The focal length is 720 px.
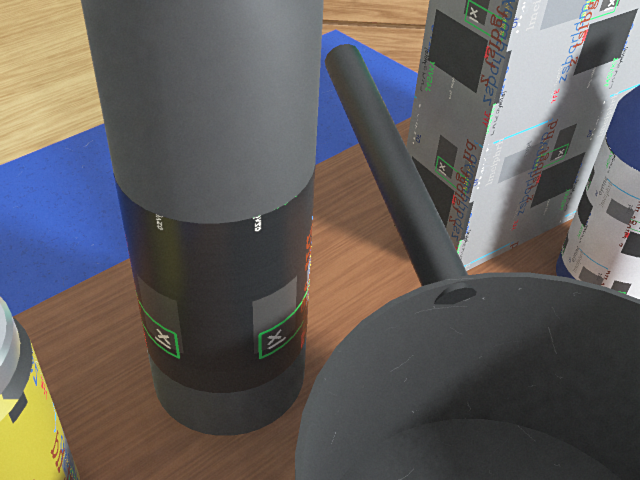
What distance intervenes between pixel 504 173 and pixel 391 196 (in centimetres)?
11.5

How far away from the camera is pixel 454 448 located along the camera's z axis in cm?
38.6

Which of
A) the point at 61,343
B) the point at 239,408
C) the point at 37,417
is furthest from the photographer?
the point at 61,343

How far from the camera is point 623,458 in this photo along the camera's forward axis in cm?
37.0

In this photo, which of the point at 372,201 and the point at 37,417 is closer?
the point at 37,417

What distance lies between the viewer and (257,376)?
360mm

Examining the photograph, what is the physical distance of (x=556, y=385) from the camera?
1.212ft

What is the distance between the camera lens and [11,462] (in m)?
0.277

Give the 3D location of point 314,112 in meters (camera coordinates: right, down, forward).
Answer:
(-0.002, -0.051, 0.286)

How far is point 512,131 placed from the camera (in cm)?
41.7

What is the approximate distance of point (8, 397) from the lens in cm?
26.7

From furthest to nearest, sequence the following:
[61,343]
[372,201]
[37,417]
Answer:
[372,201] > [61,343] > [37,417]

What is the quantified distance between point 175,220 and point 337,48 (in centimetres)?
17.9

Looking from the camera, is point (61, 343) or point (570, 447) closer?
point (570, 447)

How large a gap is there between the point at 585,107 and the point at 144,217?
29.3cm

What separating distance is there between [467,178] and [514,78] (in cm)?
6.9

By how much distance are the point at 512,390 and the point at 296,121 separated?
199 millimetres

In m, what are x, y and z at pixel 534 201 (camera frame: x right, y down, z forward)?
(0.145, -0.026, 0.485)

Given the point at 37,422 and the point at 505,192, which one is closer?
the point at 37,422

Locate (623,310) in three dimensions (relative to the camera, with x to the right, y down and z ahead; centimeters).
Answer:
(13.7, 3.2, 32.4)

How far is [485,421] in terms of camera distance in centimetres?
39.9

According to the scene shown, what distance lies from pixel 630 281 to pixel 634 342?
12.7cm

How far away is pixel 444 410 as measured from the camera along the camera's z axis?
0.392 metres
